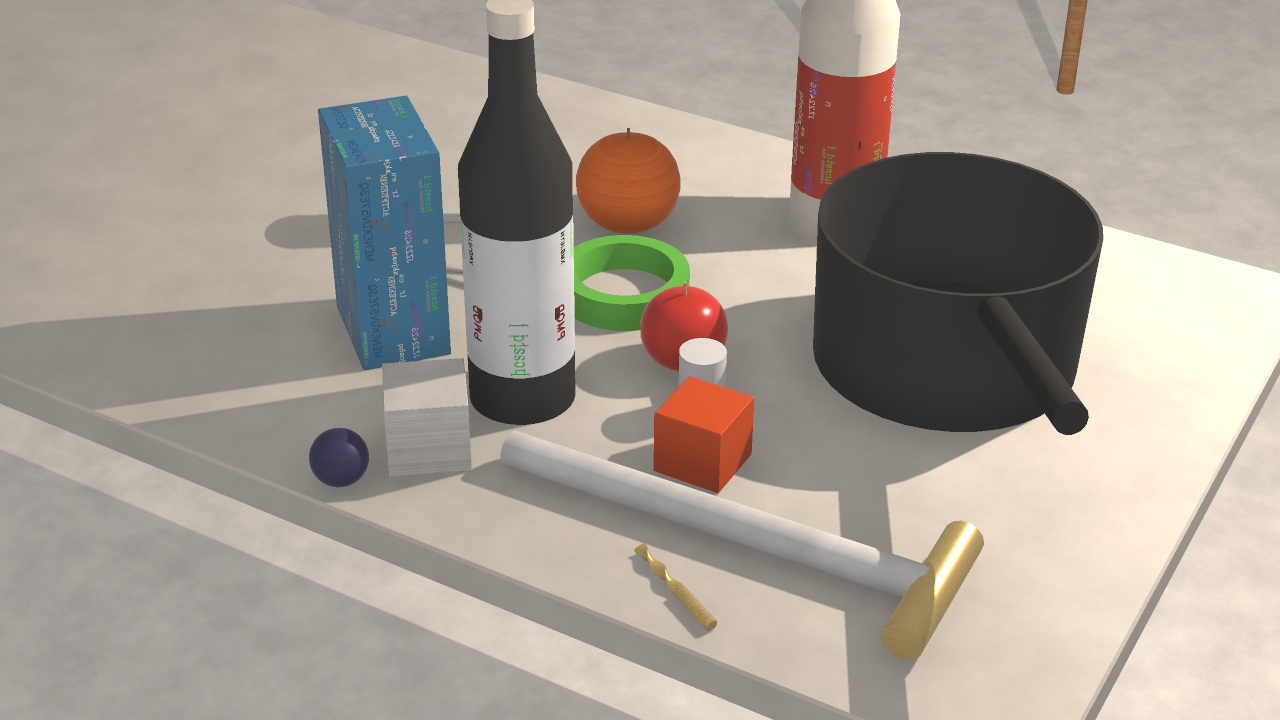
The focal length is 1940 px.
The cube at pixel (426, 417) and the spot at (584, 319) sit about 22 centimeters from each other.
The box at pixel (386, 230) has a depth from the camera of 135 centimeters.
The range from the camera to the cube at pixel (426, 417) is 129 centimeters.
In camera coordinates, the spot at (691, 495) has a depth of 126 centimeters.
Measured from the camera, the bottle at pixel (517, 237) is 127 centimeters away.
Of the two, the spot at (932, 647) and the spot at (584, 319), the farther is the spot at (584, 319).
